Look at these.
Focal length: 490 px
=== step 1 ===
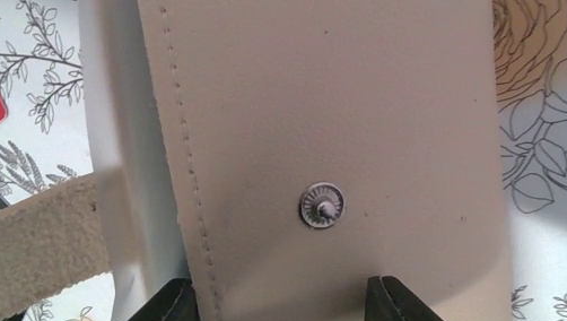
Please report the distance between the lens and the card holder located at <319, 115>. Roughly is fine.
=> roughly 84 mm
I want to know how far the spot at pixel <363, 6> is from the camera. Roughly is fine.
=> roughly 83 mm
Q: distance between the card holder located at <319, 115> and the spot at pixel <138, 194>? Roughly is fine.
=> roughly 34 mm
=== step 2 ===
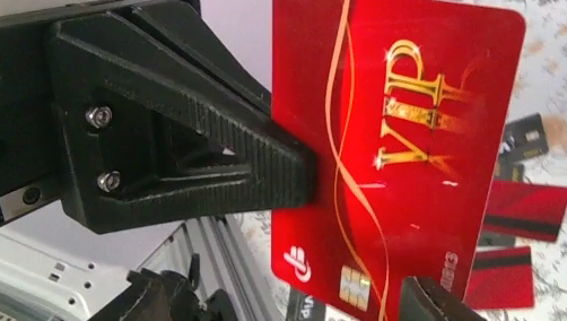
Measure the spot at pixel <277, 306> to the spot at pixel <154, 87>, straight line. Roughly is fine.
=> roughly 467 mm
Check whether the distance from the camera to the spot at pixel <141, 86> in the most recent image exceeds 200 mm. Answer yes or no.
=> no
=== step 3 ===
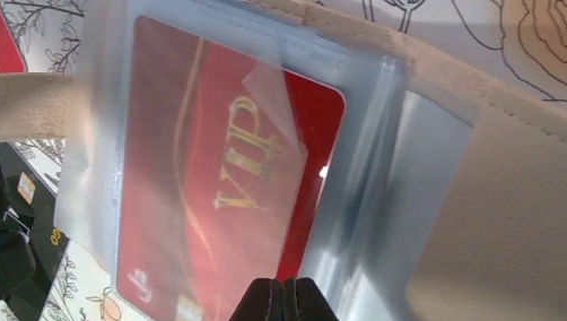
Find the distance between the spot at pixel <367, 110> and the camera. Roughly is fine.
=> roughly 87 mm
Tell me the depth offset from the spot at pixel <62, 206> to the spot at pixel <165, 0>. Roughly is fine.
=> roughly -59 mm
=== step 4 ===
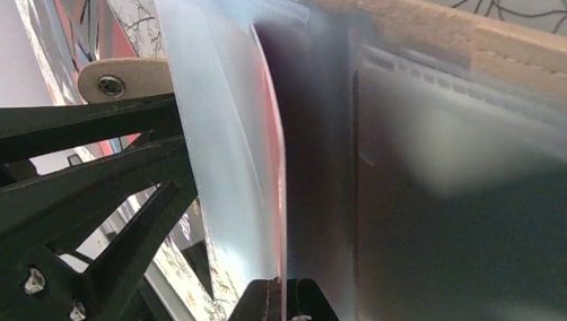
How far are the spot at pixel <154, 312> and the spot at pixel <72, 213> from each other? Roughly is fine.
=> roughly 312 mm
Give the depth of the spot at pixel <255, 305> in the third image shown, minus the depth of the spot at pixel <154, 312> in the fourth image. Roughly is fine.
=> -336 mm
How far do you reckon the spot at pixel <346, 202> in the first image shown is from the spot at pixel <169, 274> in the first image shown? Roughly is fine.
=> roughly 35 mm
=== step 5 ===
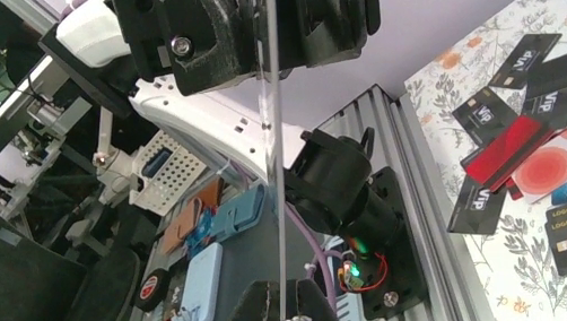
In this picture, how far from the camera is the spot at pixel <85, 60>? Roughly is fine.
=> roughly 471 mm
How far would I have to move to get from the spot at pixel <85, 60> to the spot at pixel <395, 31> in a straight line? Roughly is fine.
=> roughly 461 mm
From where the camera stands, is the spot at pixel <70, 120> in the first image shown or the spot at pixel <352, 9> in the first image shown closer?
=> the spot at pixel <352, 9> in the first image shown
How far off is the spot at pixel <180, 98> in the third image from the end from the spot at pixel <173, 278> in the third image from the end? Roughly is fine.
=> roughly 50 mm
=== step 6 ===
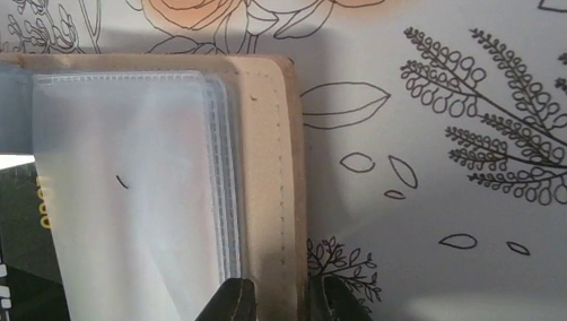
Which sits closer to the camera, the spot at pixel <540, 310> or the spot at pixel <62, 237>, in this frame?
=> the spot at pixel <540, 310>
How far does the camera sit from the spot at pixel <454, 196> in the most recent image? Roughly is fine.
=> roughly 79 mm
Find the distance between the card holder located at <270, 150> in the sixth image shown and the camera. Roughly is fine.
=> roughly 90 mm
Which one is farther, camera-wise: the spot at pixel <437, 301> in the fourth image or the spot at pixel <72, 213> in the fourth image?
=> the spot at pixel <72, 213> in the fourth image
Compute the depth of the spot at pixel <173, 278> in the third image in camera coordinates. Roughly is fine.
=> roughly 130 mm
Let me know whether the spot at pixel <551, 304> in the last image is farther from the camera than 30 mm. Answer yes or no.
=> yes
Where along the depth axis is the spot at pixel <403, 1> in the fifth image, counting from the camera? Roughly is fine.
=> roughly 702 mm
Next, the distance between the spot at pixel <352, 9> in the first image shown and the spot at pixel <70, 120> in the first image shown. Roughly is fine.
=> roughly 120 mm
